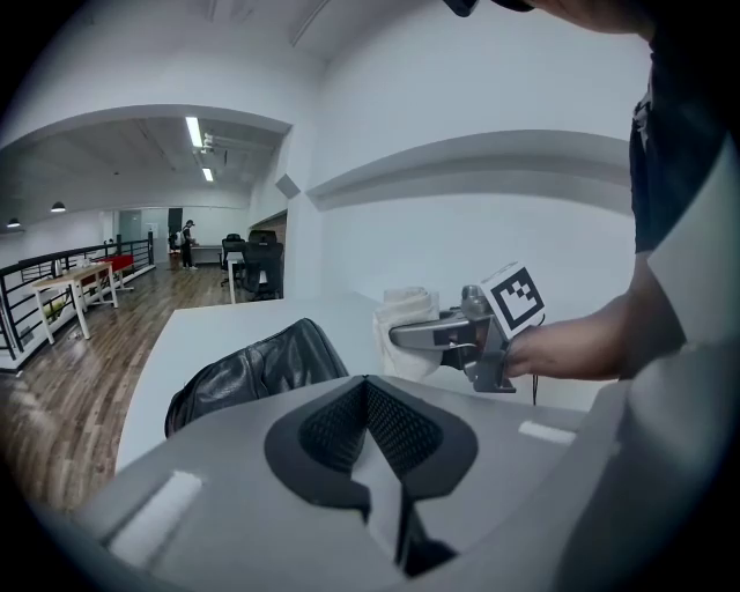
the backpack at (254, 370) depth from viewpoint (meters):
0.288
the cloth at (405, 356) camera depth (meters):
0.226
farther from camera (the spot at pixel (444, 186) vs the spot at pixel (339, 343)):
spot at pixel (444, 186)
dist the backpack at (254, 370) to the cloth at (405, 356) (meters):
0.279
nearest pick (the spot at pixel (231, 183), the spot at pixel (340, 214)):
spot at pixel (340, 214)
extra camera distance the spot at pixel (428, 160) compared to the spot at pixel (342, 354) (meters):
0.145
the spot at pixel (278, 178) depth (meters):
1.411
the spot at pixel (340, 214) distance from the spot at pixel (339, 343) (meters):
1.046
